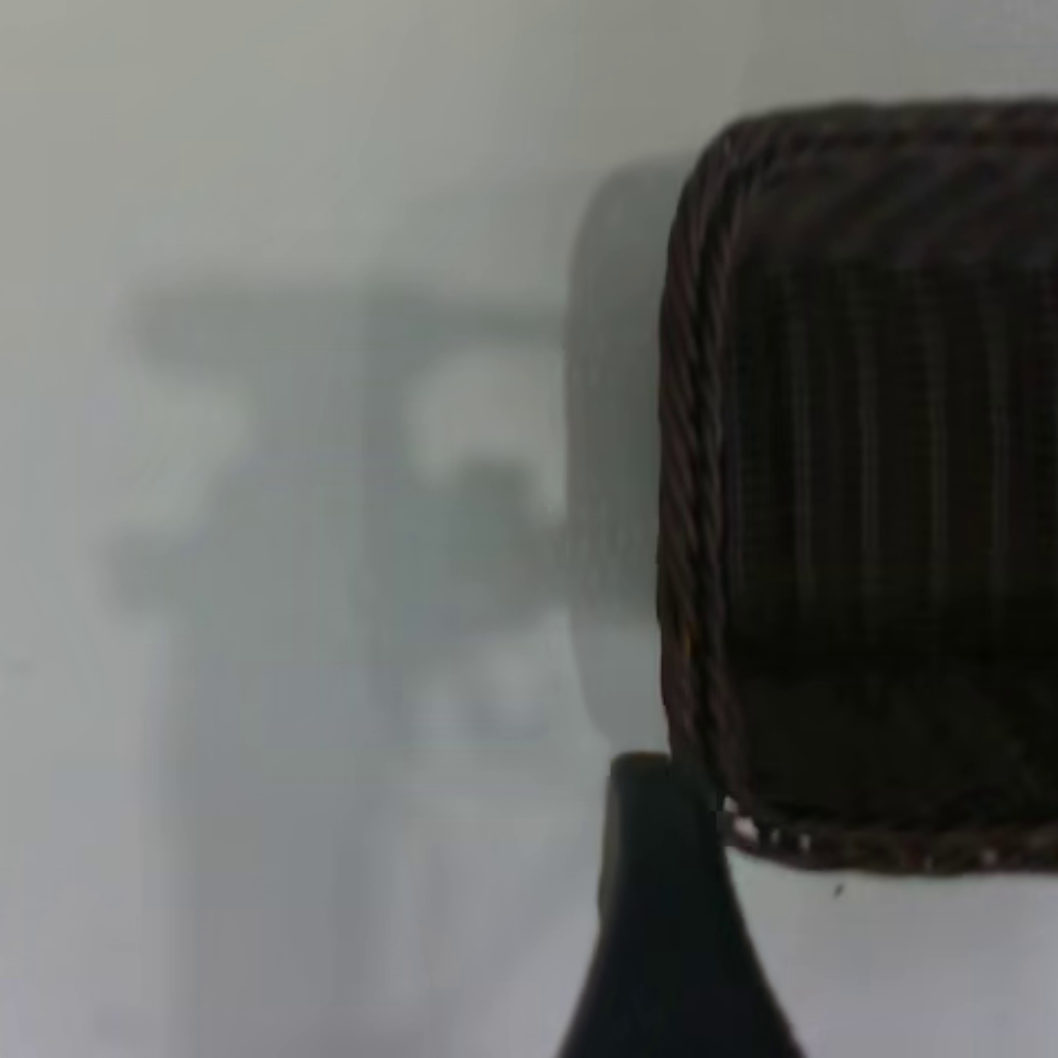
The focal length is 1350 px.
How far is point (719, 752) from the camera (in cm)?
34.9
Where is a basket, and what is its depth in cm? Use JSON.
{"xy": [884, 441], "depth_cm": 42.4}
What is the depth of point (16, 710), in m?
0.431
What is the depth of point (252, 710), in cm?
43.6
